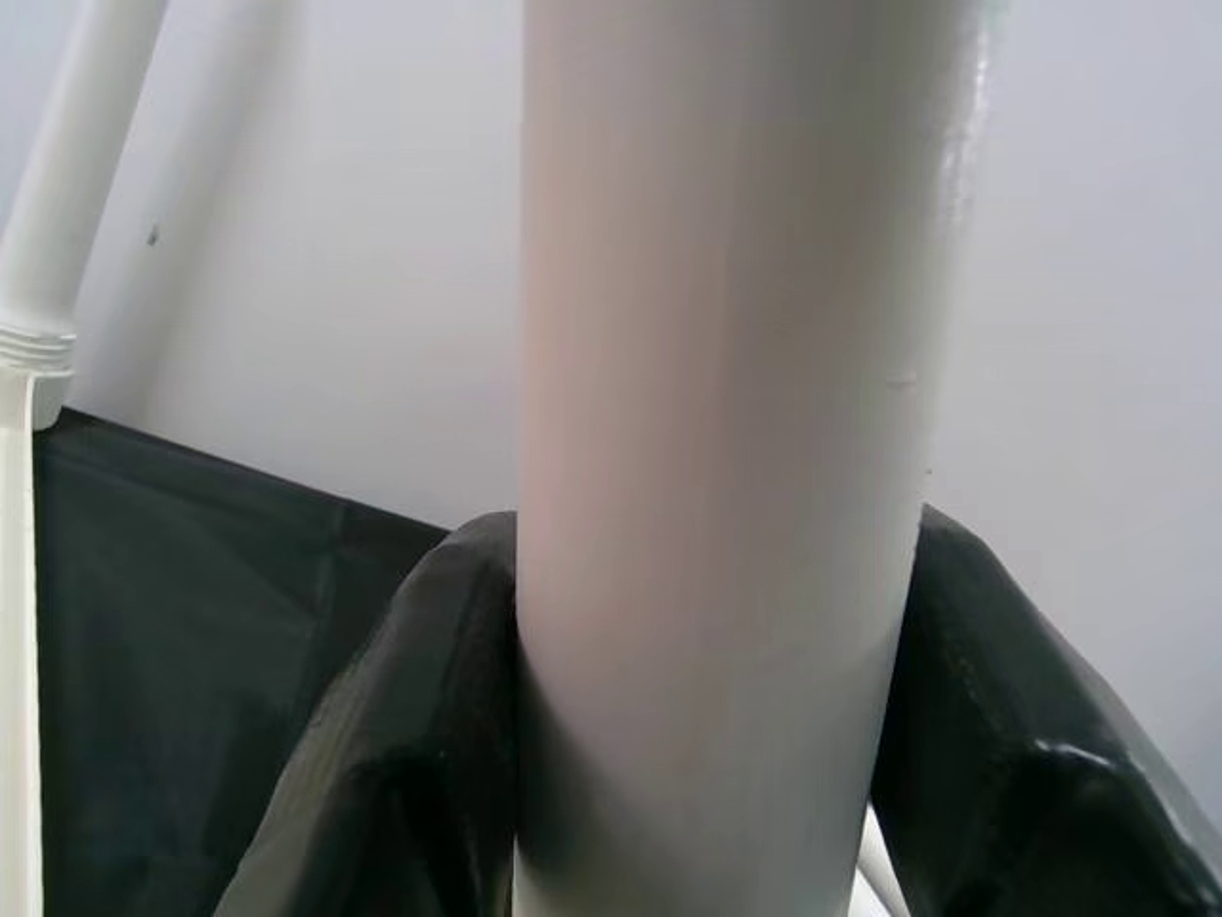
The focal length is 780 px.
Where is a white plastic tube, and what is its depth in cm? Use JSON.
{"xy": [739, 402], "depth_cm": 5.6}
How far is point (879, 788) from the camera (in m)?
0.072
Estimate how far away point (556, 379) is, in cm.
6.1
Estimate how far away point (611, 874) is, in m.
0.068
